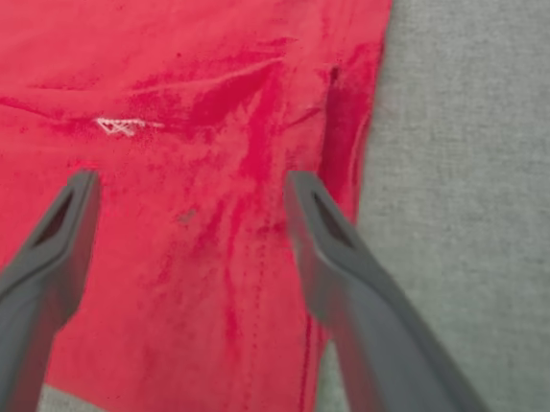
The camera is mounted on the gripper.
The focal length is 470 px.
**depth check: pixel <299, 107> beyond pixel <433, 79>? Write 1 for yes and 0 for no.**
0

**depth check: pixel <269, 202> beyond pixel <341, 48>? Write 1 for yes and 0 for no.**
0

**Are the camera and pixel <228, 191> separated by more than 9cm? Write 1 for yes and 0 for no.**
1

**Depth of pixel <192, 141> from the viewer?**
15.4cm

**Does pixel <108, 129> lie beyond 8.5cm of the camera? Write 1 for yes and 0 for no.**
1

